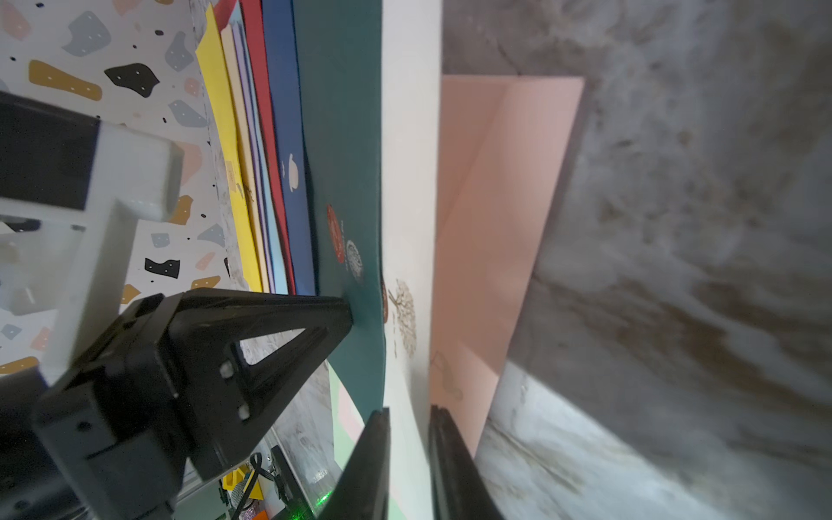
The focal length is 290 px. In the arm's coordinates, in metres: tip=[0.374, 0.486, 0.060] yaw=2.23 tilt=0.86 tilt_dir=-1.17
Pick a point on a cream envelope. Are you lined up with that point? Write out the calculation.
Cream envelope: at (507, 120)
Where the gripper would land if it went straight down: (424, 415)
Offset right in the picture ≈ 0.010 m
Offset up in the picture ≈ 0.087 m
Picture right, in the arm's axes = (cos(yaw), sin(yaw)) = (cos(2.23), sin(2.23)) = (-0.612, 0.790)
Picture up, in the arm's axes = (-sin(yaw), cos(yaw)) = (-0.790, -0.612)
Move = offset right × picture right + offset up × picture up = 0.010 × (-0.612, 0.790) + 0.087 × (-0.790, -0.612) = (-0.075, -0.045) m
Goal = tip + move = (0.374, 0.486) + (-0.075, -0.045) = (0.299, 0.441) m
Distance to move = √((-0.075)² + (-0.045)²) = 0.087 m
Lined up (within 0.02 m)? 0.087 ≥ 0.02, so no
